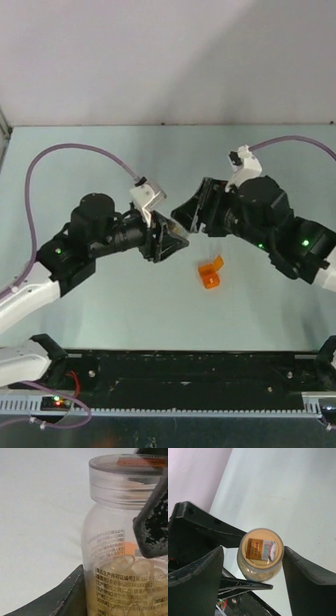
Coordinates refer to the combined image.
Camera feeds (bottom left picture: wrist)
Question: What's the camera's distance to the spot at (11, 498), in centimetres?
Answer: roughly 43 cm

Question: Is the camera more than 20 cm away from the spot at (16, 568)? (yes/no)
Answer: yes

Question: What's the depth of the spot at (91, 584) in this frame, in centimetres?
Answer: roughly 11 cm

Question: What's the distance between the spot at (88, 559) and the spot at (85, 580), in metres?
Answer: roughly 0.01 m

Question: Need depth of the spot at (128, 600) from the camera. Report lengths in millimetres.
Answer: roughly 103 mm

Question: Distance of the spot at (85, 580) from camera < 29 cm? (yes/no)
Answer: yes

